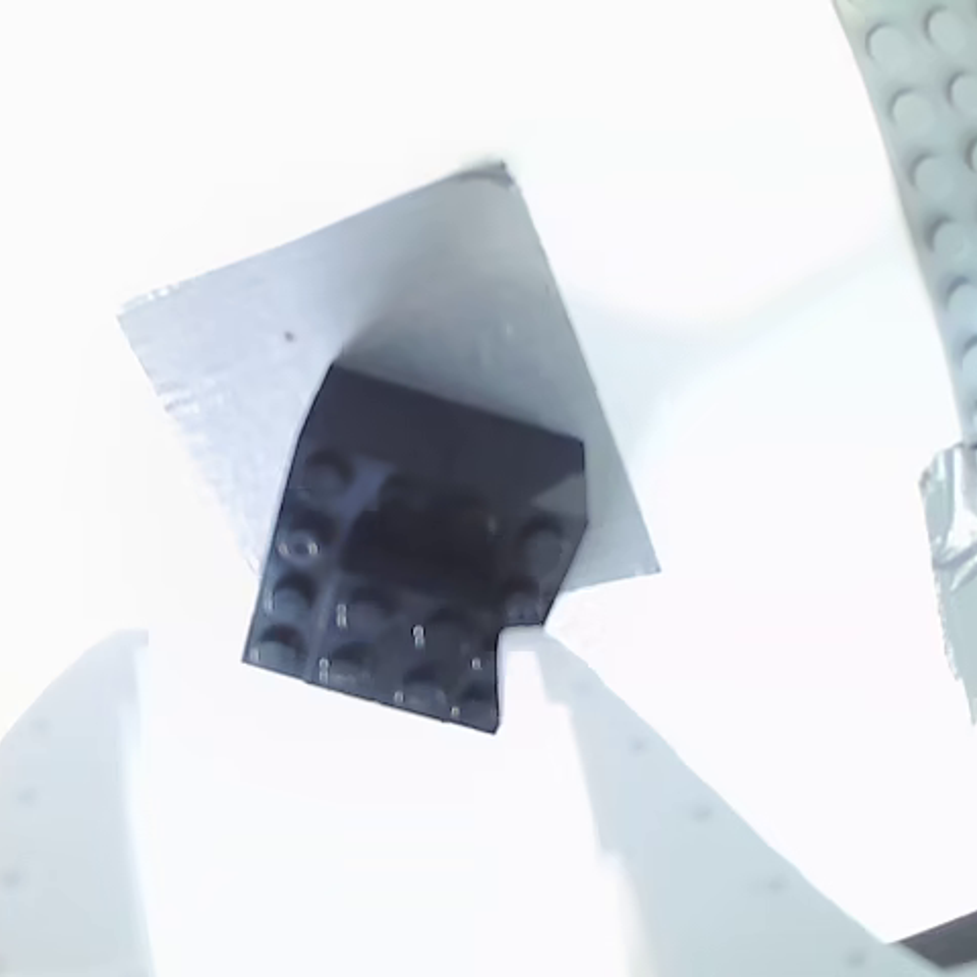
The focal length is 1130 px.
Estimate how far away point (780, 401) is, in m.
0.129
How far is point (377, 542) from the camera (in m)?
0.121
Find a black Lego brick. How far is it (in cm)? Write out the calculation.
Location: (432, 520)
Opposite edges: (377, 698), (465, 406)
Size in pixels = √((465 - 377)² + (698 - 406)²) = 305 px
Real size ≈ 3.5 cm
Distance from the camera = focal length × real size / size in pixels = 1130 × 3.5 / 305 = 13.0 cm
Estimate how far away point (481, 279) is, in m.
0.127
